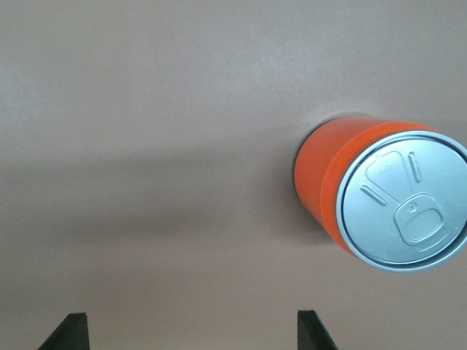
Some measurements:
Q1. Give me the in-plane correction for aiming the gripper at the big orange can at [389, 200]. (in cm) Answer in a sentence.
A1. Move the gripper 20.5 cm to the right and 1.9 cm up.

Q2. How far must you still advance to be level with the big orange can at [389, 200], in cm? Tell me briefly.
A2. 23.2 cm from the fingertips.

